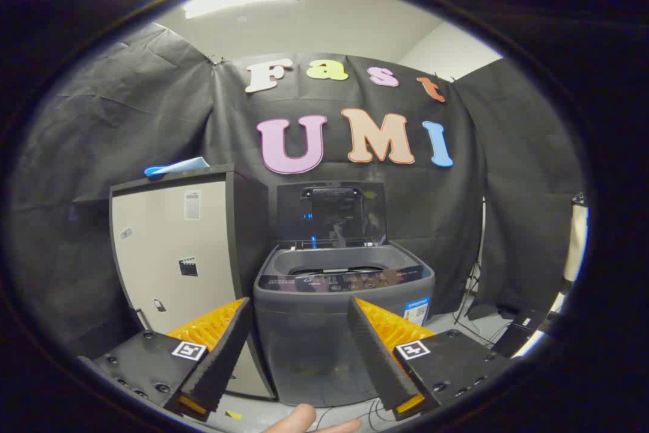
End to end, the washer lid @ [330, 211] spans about 0.34 metres.
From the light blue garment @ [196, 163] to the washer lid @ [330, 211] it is 0.40 metres.
